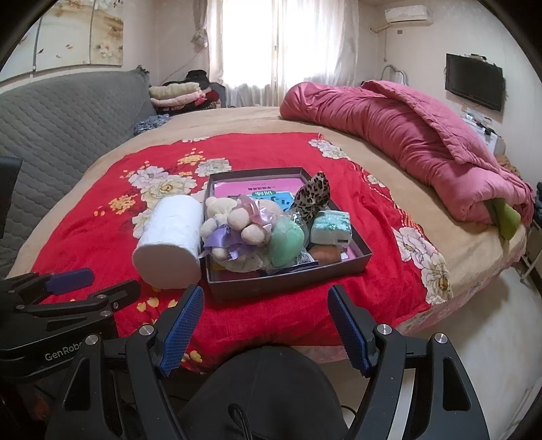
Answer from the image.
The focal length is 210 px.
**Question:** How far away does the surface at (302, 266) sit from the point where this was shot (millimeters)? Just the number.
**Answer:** 257

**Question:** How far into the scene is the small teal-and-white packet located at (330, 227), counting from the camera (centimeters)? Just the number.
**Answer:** 25.6

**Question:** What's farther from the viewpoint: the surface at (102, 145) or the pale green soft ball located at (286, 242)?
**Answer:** surface at (102, 145)

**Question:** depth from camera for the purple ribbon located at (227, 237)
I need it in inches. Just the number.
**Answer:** 9.5

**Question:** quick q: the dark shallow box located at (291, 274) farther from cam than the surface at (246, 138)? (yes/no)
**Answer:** No.

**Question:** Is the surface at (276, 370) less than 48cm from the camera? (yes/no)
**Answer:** Yes.

